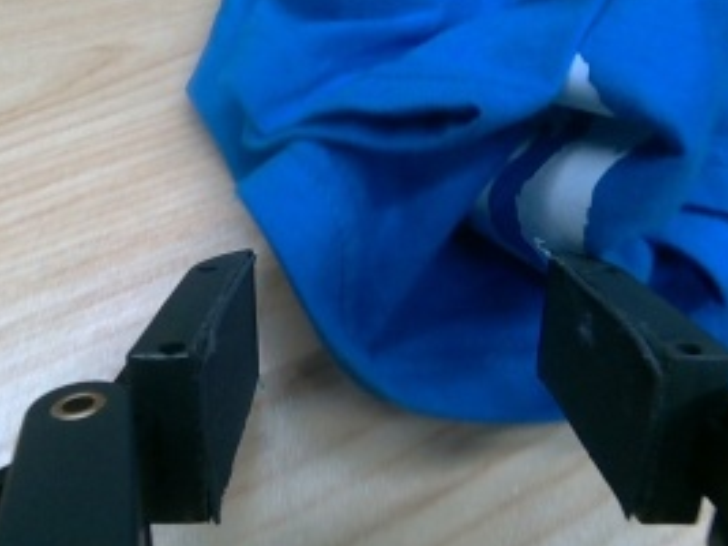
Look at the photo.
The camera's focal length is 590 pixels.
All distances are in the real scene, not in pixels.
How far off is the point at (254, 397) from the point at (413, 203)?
4.8 cm
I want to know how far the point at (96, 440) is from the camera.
6.0 cm
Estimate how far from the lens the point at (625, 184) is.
9.4 cm
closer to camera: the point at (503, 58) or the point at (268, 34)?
The point at (503, 58)
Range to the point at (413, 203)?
10.7 cm
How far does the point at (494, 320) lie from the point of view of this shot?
12.2 cm
